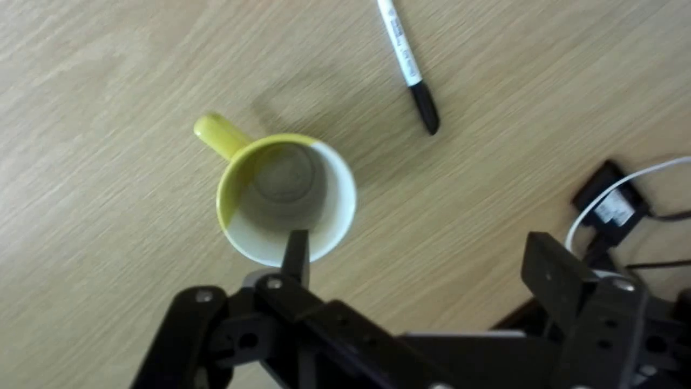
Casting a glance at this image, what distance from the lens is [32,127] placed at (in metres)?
0.32

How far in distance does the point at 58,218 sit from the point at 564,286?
0.40 meters

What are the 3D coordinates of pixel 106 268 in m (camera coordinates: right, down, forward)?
(-0.231, 0.069, 0.381)

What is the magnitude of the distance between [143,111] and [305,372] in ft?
1.02

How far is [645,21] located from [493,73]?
0.534 feet

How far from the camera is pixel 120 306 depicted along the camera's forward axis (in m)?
0.40

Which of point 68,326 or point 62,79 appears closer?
point 62,79

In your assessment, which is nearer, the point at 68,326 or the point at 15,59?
the point at 15,59

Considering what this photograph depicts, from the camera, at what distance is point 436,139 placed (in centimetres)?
39.6

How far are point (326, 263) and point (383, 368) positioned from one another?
352 mm

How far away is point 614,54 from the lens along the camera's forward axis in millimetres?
398

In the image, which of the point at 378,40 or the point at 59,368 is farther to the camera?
the point at 59,368

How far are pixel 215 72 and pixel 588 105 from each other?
1.215ft

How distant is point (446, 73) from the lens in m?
0.38

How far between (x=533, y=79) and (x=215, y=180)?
32.4 centimetres

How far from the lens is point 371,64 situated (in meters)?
0.36

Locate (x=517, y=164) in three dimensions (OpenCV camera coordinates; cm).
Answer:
(18.2, -3.4, 42.1)

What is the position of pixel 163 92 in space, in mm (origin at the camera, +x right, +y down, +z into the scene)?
(-154, -88, 334)

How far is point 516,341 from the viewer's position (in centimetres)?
9.5

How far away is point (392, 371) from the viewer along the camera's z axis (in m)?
0.07

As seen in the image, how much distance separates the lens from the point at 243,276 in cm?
40.8
